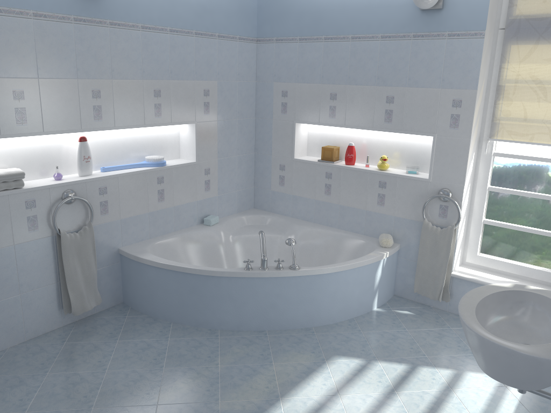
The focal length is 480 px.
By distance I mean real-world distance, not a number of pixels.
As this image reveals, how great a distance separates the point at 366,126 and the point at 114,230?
2.10 metres

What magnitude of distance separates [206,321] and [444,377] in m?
1.58

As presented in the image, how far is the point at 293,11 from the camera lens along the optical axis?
4.03 metres

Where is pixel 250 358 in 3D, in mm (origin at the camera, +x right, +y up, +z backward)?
(-157, -957, -3003)

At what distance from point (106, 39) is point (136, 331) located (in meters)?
1.98

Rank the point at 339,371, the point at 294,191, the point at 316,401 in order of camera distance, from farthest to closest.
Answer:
the point at 294,191, the point at 339,371, the point at 316,401

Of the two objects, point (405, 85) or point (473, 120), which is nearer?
point (473, 120)

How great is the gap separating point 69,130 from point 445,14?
264cm

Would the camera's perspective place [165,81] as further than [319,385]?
Yes

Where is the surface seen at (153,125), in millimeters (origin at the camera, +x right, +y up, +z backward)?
(-919, 610, -3597)

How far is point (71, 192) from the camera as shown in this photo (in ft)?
10.4

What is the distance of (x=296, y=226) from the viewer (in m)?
4.24

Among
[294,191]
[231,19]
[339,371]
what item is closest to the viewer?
[339,371]

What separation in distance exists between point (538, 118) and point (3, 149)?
348 cm

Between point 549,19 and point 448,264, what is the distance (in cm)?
178

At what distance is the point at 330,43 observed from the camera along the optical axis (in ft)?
12.7

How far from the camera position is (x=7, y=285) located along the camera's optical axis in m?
2.96

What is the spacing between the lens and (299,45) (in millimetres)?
4051

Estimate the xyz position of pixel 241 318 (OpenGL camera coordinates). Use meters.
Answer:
(-0.23, -0.78, -3.30)

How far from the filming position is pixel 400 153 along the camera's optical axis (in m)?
3.88

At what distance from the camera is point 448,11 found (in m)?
3.27

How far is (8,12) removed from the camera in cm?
268

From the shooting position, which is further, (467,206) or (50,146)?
(467,206)
